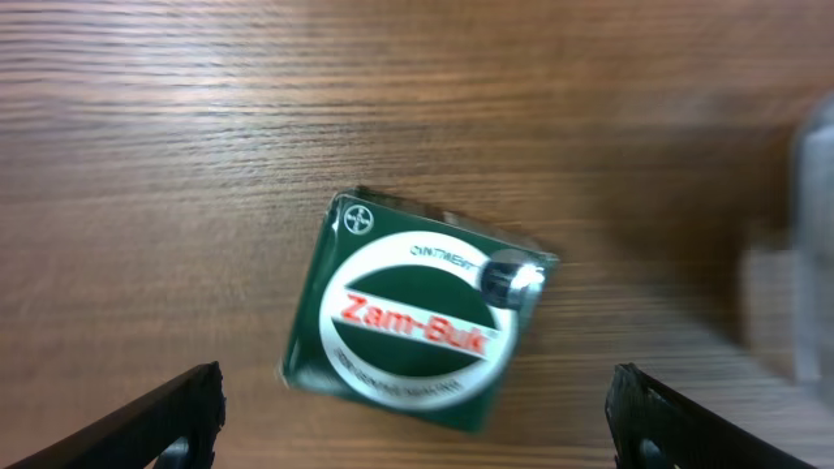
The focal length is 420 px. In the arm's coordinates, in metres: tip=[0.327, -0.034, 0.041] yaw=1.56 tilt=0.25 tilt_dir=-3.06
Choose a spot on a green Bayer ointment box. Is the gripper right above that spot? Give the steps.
Green Bayer ointment box: at (426, 280)
Spot straight below the gripper: (417, 333)
Error right in the picture: about 0.003 m
Error up in the picture: about 0.016 m
Picture right, in the arm's axes = (cos(yaw), sin(yaw)) = (cos(1.56), sin(1.56)) = (0.011, 1.000)
Picture up, in the arm's axes = (-sin(yaw), cos(yaw)) = (-1.000, 0.011)
Move = error right * picture right + error up * picture up = 0.003 * (0.011, 1.000) + 0.016 * (-1.000, 0.011) = (-0.016, 0.003) m
New position = tip + move = (0.327, -0.034) + (-0.016, 0.003) = (0.311, -0.031) m
Length of the move = sqrt((-0.016)^2 + 0.003^2) = 0.016 m
Lined up (within 0.02 m)? 0.016 < 0.02, so yes
